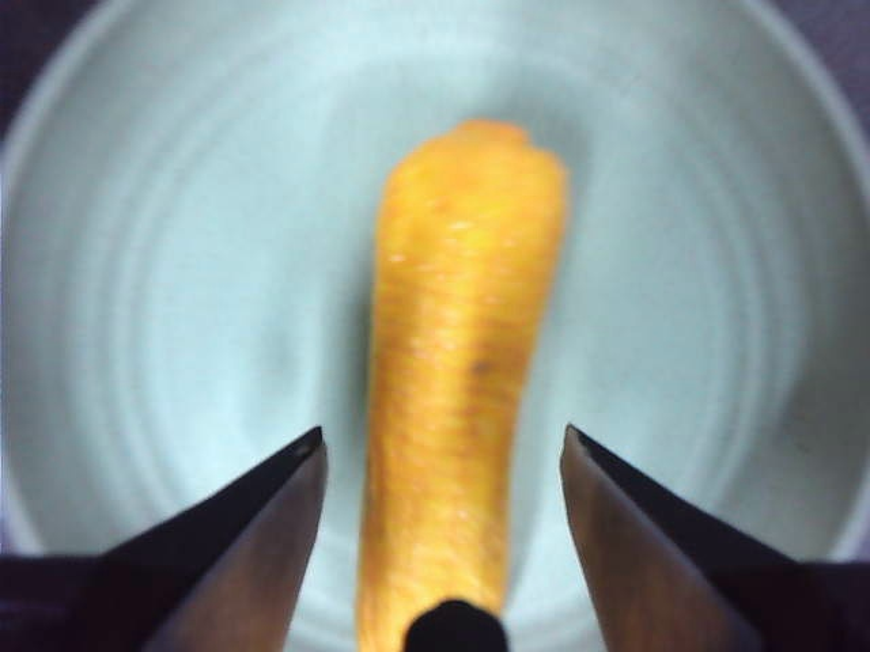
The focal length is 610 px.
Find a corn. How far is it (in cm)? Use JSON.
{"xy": [454, 394], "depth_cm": 11.8}
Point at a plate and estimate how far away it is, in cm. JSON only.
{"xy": [163, 272], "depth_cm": 15.0}
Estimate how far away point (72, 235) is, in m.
0.139
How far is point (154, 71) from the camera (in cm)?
13.4
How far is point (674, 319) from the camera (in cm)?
15.4
